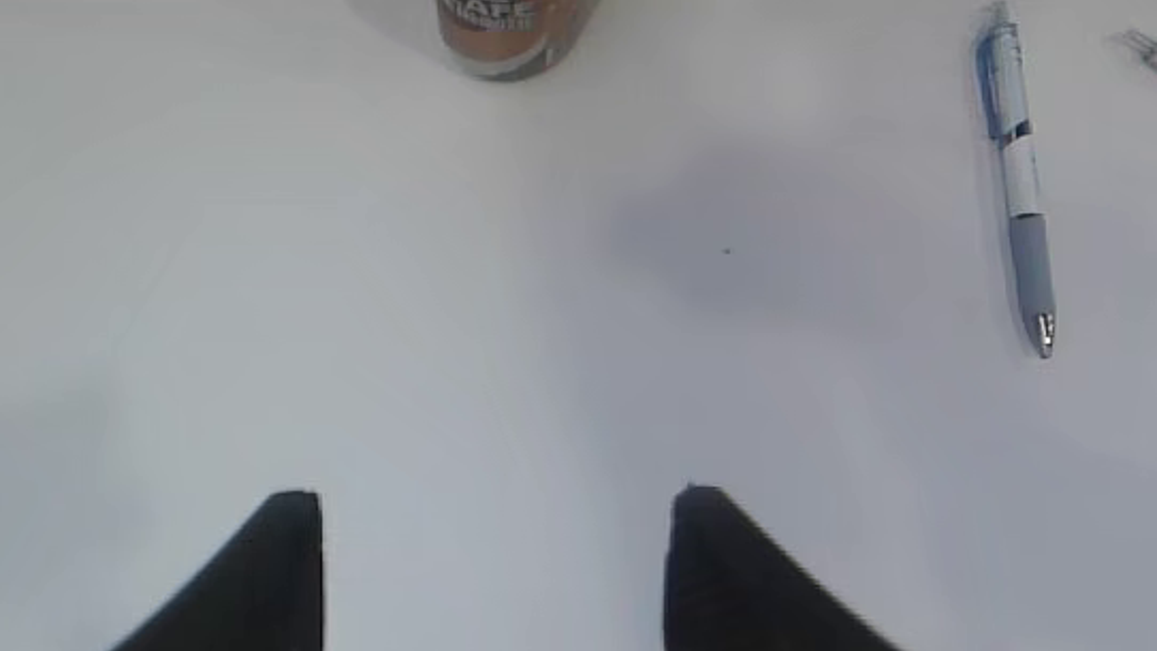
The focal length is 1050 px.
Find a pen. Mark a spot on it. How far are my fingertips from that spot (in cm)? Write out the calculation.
Where the fingertips would meet: at (495, 565), depth ~ 12.0 cm
Pen: at (997, 56), depth ~ 42.9 cm
Forward = object depth - fingertip depth = 42.9 - 12.0 = 30.9 cm
Right of the fingertips ~ 20.9 cm
Down from the fingertips ~ -12.6 cm
Straight-line distance = sqrt(forward**2 + right**2 + down**2) = sqrt(30.9**2 + 20.9**2 + (-12.6)**2) = 39.4 cm
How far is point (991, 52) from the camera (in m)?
0.432
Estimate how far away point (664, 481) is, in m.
0.395
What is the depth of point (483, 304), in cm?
41.5
